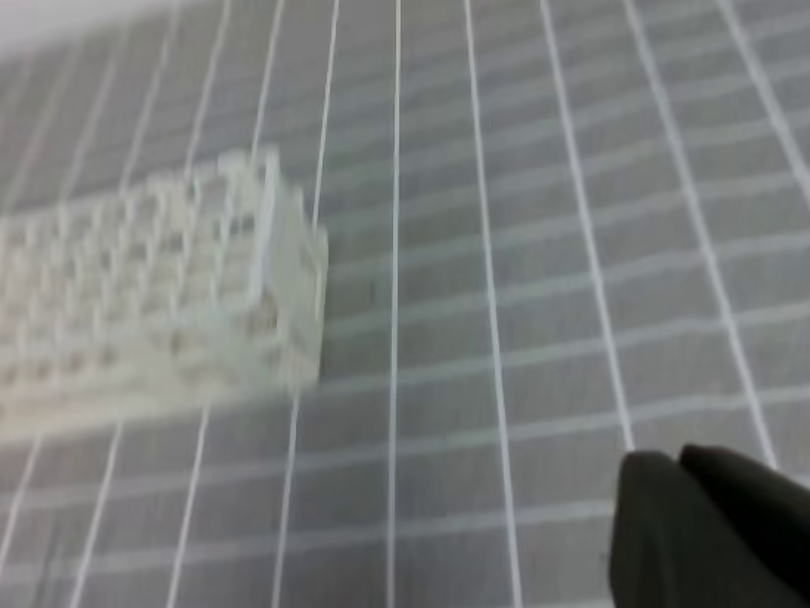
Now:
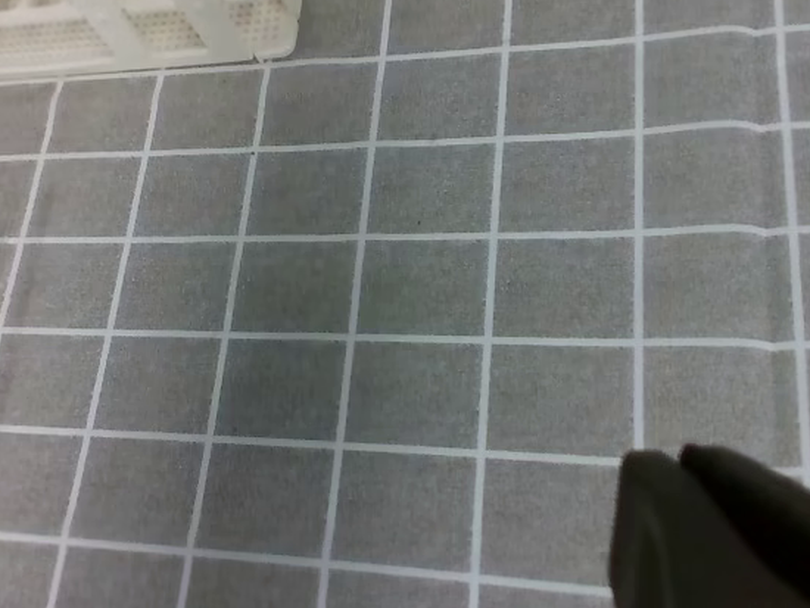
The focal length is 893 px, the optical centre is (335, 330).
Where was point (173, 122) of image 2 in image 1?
[218, 448]
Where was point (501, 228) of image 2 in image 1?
[516, 512]
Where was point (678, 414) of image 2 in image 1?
out of view
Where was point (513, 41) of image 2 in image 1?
[502, 359]
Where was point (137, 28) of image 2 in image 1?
[185, 376]
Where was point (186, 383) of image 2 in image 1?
out of view
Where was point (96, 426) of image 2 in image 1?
out of view
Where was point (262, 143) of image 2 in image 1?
[296, 456]
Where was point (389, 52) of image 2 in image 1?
[399, 376]
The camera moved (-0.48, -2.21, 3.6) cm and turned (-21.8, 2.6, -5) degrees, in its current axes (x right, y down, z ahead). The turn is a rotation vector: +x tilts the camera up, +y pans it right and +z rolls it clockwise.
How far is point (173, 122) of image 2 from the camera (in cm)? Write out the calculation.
In image 1: (218, 448)
Lens distortion: small
Corrected for the turn = (218, 448) rotated by (21.8, -2.6, 5) degrees = (178, 90)
Shift in y = 90 − 122 = -32 px
Pixels from centre = 90 − 330 = -240 px
Depth = (focal length × move down − pixels from centre × move ahead) ÷ shift = (893 × (-2.21) − (-240) × 3.6) ÷ (-32) = (-1973.53 − (-864)) ÷ (-32) = -1109.53 ÷ (-32) = 34.7 cm
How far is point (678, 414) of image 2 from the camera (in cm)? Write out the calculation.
In image 1: out of view, so can't triangulate
Depth by eye ≈ 26.7 cm
